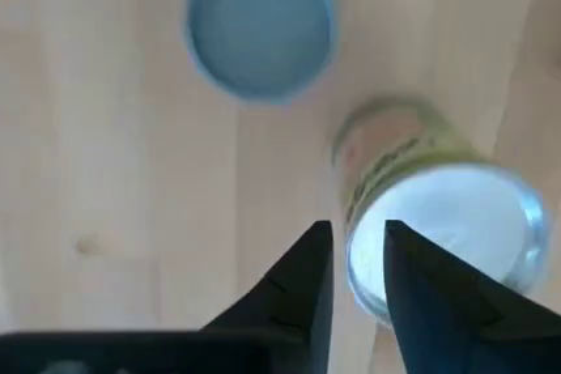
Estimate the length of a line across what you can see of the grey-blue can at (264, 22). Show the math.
Actual span ≈ 6.3 cm
Edge pixels: (186, 22), (334, 22)
Apparent span = 334 - 186 = 148 px
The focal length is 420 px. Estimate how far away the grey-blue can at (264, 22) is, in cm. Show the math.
Distance = focal length × actual span / apparent span = 420 × 6.3 / 148 = 17.9 cm
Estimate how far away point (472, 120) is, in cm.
22.5
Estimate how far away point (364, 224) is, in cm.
14.3
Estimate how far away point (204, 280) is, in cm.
26.3
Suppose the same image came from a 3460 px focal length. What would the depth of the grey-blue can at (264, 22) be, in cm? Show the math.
Distance = focal length × actual span / apparent span = 3460 × 6.3 / 148 = 147.3 cm
